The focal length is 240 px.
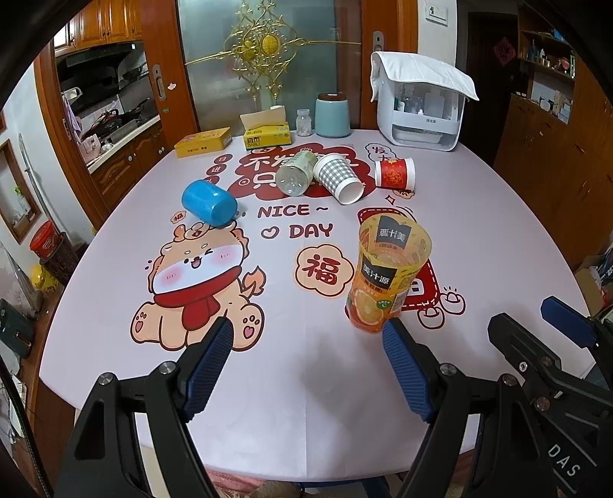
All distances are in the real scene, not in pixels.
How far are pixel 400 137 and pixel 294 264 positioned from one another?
0.548 m

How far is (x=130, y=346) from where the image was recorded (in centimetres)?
24.6

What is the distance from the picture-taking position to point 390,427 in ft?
0.601

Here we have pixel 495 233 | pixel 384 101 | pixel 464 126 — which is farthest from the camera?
pixel 464 126

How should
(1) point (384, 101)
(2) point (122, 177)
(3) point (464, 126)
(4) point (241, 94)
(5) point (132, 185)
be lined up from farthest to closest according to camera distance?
(3) point (464, 126), (5) point (132, 185), (2) point (122, 177), (4) point (241, 94), (1) point (384, 101)

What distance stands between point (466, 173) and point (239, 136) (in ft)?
2.433

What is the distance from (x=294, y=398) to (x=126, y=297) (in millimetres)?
305

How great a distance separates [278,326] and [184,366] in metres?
0.198

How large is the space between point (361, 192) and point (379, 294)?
0.260 metres

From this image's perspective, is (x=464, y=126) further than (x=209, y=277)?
Yes

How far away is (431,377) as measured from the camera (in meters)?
0.068

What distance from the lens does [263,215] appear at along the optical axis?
40.7 cm

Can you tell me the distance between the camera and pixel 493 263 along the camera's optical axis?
0.310 metres

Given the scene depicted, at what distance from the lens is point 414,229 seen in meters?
0.196

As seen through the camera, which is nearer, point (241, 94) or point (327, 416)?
point (327, 416)

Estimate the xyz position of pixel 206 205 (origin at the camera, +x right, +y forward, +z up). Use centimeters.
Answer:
(-16.3, 36.0, 9.0)

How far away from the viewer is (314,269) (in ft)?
1.062

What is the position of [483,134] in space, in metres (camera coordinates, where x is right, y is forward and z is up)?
(2.291, 2.049, 1.608)

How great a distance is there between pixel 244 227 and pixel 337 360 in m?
0.262

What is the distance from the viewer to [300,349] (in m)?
0.249

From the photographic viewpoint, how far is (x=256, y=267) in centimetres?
33.0

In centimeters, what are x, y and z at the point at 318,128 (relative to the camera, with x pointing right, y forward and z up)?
(4.2, 64.9, 40.5)

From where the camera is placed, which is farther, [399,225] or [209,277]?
[209,277]
